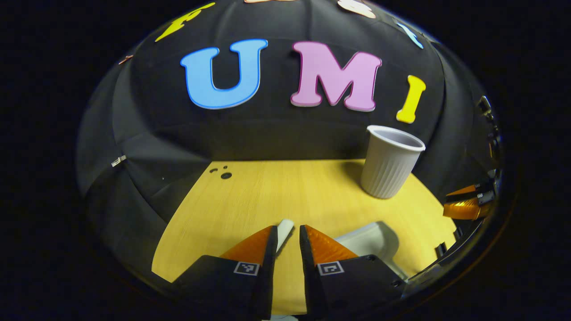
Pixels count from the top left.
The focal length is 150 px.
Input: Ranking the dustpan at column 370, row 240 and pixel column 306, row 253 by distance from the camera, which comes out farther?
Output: The dustpan at column 370, row 240.
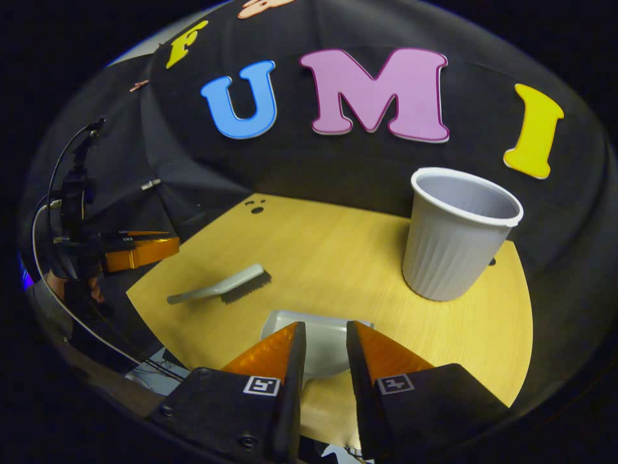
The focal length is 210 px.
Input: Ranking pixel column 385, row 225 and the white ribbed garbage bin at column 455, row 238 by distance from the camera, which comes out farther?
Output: Pixel column 385, row 225.
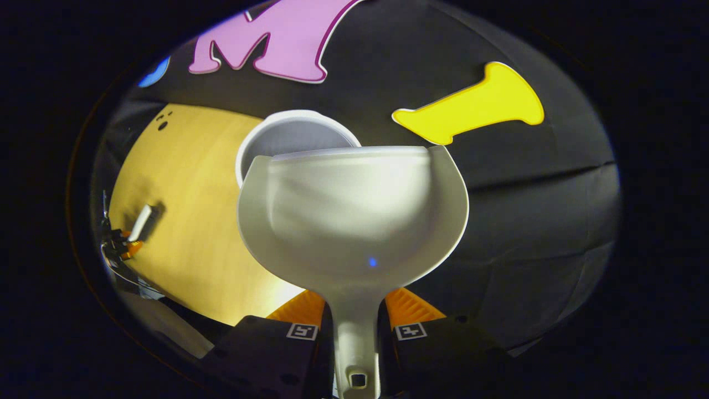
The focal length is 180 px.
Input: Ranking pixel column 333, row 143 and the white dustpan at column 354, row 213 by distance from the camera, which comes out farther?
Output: Pixel column 333, row 143.
